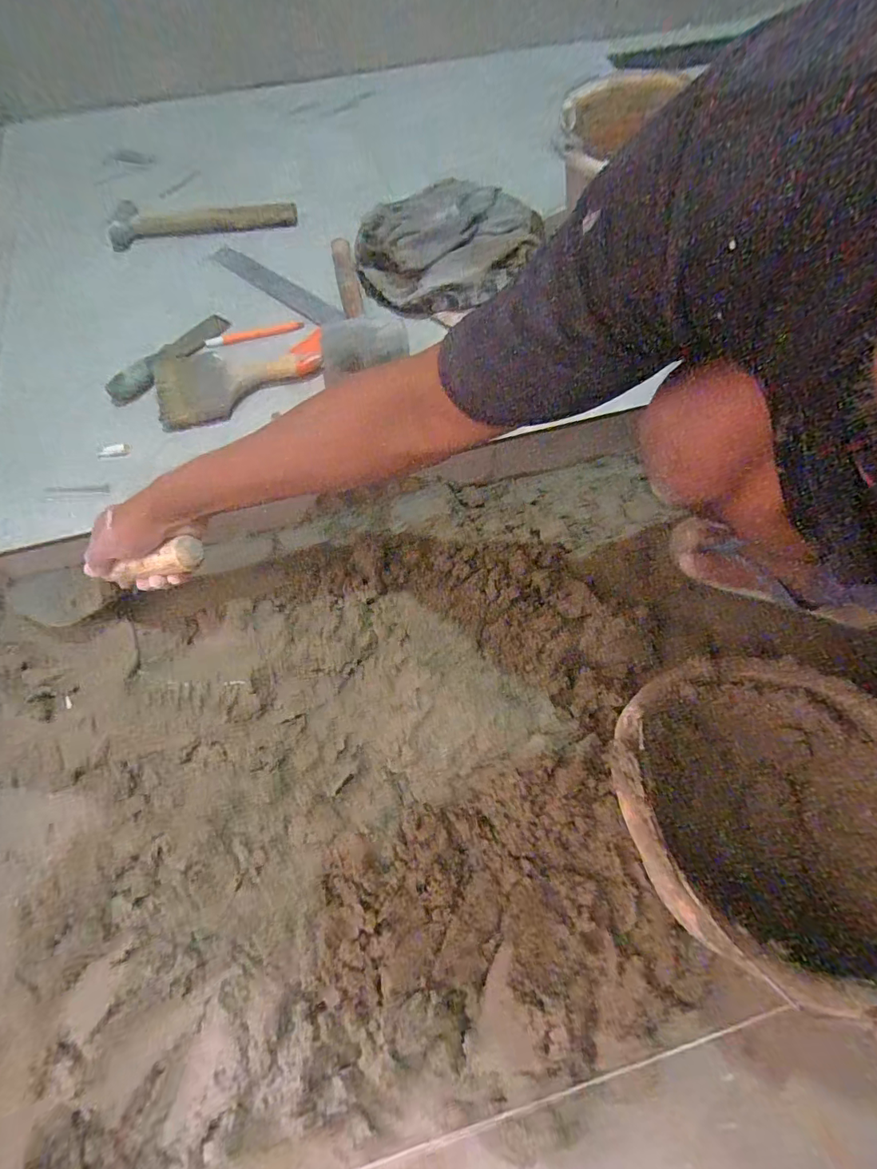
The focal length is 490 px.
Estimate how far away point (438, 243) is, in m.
0.647
